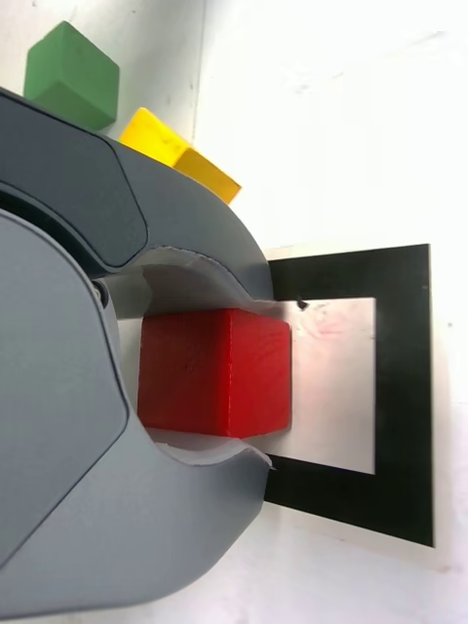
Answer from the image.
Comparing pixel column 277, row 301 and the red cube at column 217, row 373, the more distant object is pixel column 277, row 301.
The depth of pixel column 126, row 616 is 17.8 centimetres.
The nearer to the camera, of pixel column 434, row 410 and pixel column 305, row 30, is pixel column 434, row 410.
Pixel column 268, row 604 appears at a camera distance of 14.2 centimetres.
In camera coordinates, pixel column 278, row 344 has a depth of 14.0 centimetres.
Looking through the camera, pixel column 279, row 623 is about 14.0 centimetres away.
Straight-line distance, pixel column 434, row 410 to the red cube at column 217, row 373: 7.2 centimetres.
